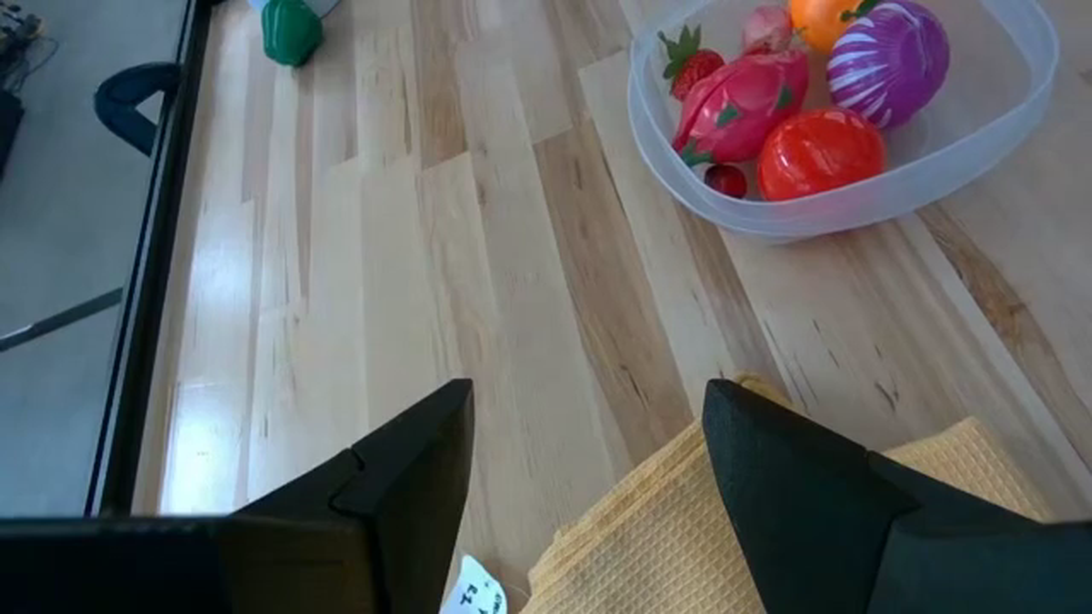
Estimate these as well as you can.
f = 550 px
Any idea how wide the produce at (755, 99) is (cm)?
4.2 cm
The produce at (755, 99): how long (cm)?
7.0 cm
